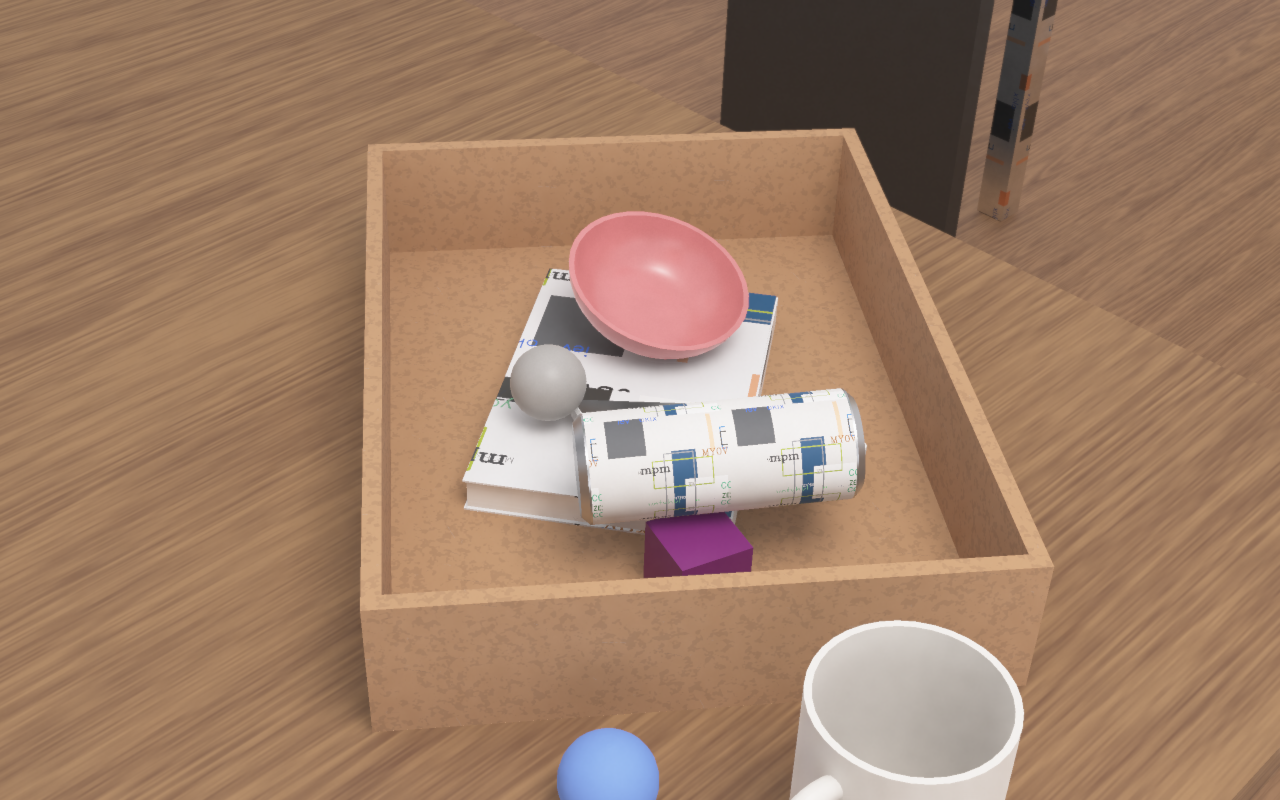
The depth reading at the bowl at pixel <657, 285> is 38.4 inches.
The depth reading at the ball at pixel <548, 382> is 33.8 inches.
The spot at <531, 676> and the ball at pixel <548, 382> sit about 6.9 inches from each other.
